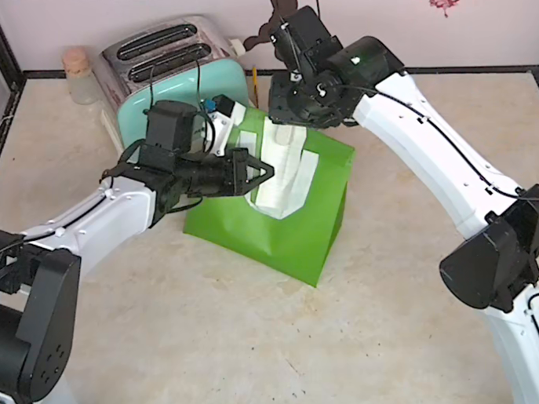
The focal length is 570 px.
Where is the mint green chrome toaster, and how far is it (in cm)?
(189, 58), 100.4 cm
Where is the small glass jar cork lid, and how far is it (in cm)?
(78, 60), 110.5 cm
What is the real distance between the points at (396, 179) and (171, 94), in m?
0.445
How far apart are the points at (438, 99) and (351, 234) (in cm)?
38.7
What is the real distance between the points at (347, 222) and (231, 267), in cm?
22.1
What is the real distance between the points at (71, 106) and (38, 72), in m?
0.162
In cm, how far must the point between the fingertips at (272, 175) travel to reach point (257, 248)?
12.0
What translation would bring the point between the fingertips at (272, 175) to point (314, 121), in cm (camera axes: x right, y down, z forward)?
5.6, -8.2, -9.3
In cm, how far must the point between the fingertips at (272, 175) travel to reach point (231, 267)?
18.1
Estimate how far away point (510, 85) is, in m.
1.207
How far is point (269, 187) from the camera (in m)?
0.875
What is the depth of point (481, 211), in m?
0.548
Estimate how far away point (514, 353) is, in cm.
62.0
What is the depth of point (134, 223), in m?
0.636
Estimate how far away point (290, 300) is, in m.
0.915
